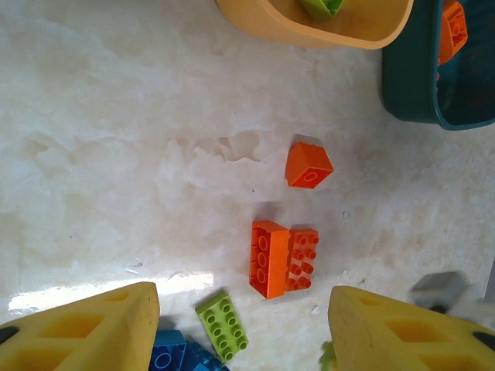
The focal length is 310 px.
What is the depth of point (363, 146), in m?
0.341
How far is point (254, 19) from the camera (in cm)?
20.6
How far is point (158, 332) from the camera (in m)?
0.250
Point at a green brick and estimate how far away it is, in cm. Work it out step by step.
Location: (217, 313)
Opposite edges: (208, 334), (238, 318)
Span in pixels = √((238 − 208)² + (334 − 318)²) = 34 px
True span ≈ 3.0 cm
Depth = focal length × true span / span in pixels = 310 × 3.0 / 34 = 27.4 cm
